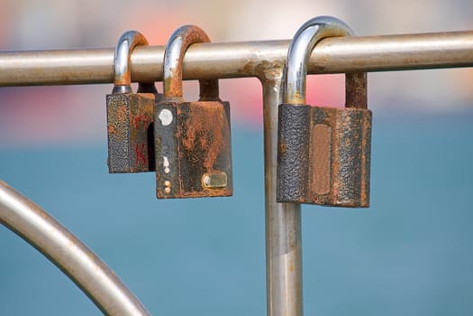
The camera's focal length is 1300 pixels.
the metal shackle loop at pixel (304,53) observed depth - 79.4 centimetres
est. distance the padlock at pixel (323,132) to the metal shackle loop at pixel (304,53) - 4.9 centimetres
direct distance the spot at pixel (323,45)–the spot at pixel (426,48) - 6.6 centimetres
direct distance the spot at pixel (215,163)–the spot at pixel (181,41) - 8.2 centimetres
the padlock at pixel (323,132) z distance from camera - 79.1 centimetres
viewer distance to the spot at pixel (181,41) - 82.5 centimetres
the spot at pixel (323,45) depth from viewpoint - 80.0 centimetres
viewer distance to the spot at pixel (215,163) - 81.4 centimetres
